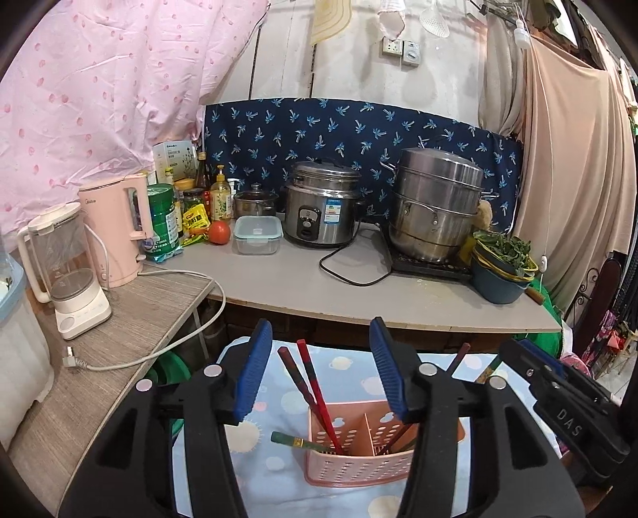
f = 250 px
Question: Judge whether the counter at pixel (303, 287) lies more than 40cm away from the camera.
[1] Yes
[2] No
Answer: [1] Yes

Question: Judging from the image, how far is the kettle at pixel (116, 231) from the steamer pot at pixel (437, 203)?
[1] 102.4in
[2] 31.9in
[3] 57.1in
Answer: [2] 31.9in

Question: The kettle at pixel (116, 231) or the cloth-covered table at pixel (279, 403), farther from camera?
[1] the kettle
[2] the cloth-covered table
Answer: [1] the kettle

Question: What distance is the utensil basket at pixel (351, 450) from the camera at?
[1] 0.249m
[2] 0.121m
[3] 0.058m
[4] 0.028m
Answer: [1] 0.249m

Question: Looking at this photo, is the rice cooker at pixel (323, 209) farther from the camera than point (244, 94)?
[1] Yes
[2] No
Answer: [2] No

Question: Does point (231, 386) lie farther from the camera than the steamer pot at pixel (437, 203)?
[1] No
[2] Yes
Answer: [1] No

